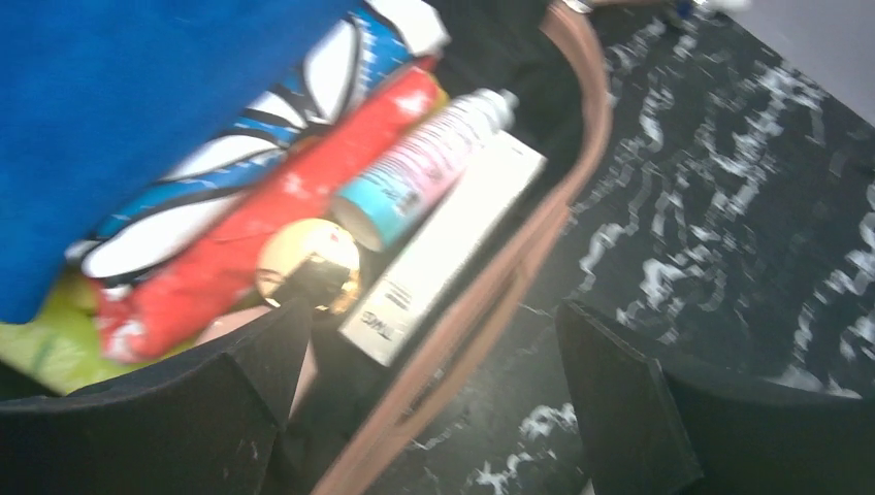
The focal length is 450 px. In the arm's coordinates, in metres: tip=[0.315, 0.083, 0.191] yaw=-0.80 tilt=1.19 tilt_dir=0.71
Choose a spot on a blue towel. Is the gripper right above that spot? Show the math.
Blue towel: pixel (132, 74)
Where the gripper would land: (404, 345)
Error right in the image ≈ -0.149 m
Error up in the image ≈ 0.136 m
Image right, in the arm's axes = (cos(yaw), sin(yaw)) = (cos(-0.80), sin(-0.80)) = (0.697, -0.717)
Image up, in the arm's axes = (-sin(yaw), cos(yaw)) = (0.717, 0.697)
Move = error right * image right + error up * image up = -0.149 * (0.697, -0.717) + 0.136 * (0.717, 0.697) = (-0.006, 0.202) m
New position = tip + move = (0.315, 0.083) + (-0.006, 0.202) = (0.309, 0.285) m
Distance to move = sqrt((-0.006)^2 + 0.202^2) = 0.202 m
Lined up (within 0.02 m)? 0.202 >= 0.02, so no
